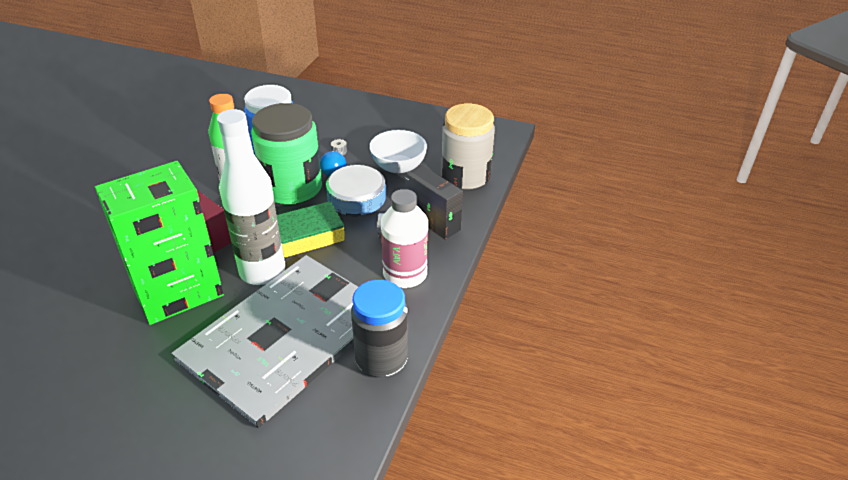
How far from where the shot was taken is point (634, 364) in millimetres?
1586

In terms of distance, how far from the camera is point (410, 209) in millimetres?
829

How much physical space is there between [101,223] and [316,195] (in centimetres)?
30.3

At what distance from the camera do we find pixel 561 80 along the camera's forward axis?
2.57m

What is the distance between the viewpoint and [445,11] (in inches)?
118.76

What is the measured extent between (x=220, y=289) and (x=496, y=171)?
457mm

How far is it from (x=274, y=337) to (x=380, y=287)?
0.513ft

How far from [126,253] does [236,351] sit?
162 mm

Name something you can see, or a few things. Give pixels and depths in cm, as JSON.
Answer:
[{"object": "box", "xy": [162, 240], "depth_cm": 78.3}, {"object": "book", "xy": [274, 340], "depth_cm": 81.1}]

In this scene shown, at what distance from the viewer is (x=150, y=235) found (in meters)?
0.77

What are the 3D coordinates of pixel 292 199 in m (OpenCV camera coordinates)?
(-0.190, -0.058, 1.006)

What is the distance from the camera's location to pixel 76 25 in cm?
288.2

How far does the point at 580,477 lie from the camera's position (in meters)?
1.38

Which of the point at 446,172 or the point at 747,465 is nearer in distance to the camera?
the point at 446,172

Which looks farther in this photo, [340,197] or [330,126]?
[330,126]

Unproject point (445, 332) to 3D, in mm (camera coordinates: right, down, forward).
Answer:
(26, 114, 859)

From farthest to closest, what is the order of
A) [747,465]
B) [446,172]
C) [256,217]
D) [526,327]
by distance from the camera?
1. [526,327]
2. [747,465]
3. [446,172]
4. [256,217]

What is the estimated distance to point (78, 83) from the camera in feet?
4.20
